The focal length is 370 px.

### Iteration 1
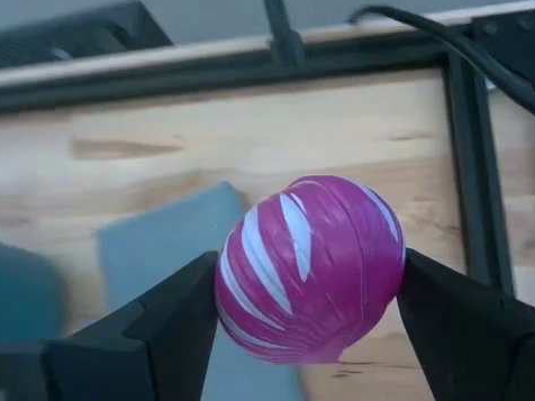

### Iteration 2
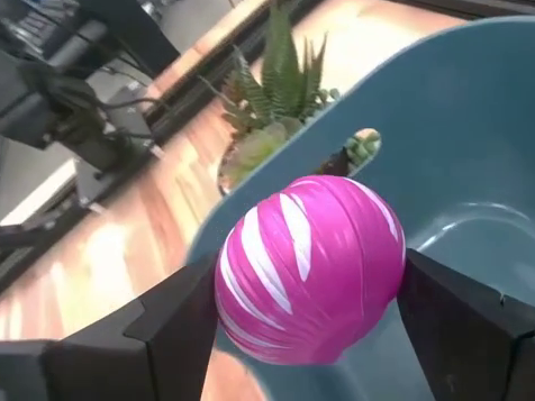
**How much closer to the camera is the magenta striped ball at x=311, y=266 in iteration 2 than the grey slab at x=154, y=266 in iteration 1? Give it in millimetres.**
159mm

